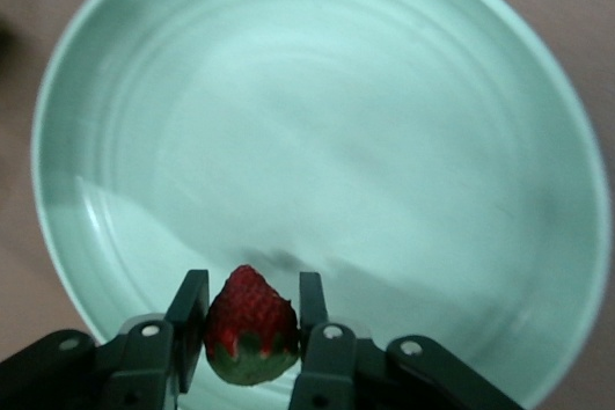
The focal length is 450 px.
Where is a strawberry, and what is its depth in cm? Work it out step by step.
Location: (248, 323)
Opposite edges: (214, 372), (282, 296)
Size in the image = √((282 − 214)² + (372 − 296)²) = 102 px
Actual size ≈ 3.0 cm
Distance = focal length × actual size / size in the image = 450 × 3.0 / 102 = 13.2 cm
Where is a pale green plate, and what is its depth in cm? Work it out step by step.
Location: (323, 93)
Opposite edges: (37, 101), (609, 193)
Size in the image = √((609 − 37)² + (193 − 101)²) = 579 px
Actual size ≈ 18.8 cm
Distance = focal length × actual size / size in the image = 450 × 18.8 / 579 = 14.6 cm
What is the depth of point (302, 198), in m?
0.169
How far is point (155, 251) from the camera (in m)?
0.193
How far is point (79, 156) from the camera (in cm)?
18.2
